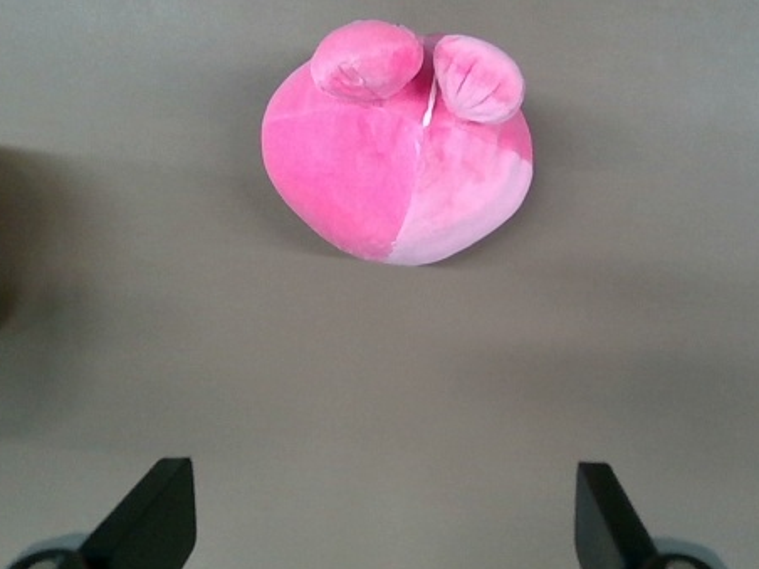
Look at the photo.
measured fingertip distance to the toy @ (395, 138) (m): 0.241
